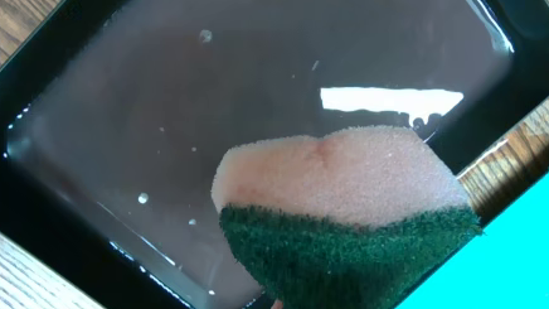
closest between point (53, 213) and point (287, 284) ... point (287, 284)
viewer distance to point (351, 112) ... 23.4 centimeters
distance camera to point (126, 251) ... 25.8 centimeters
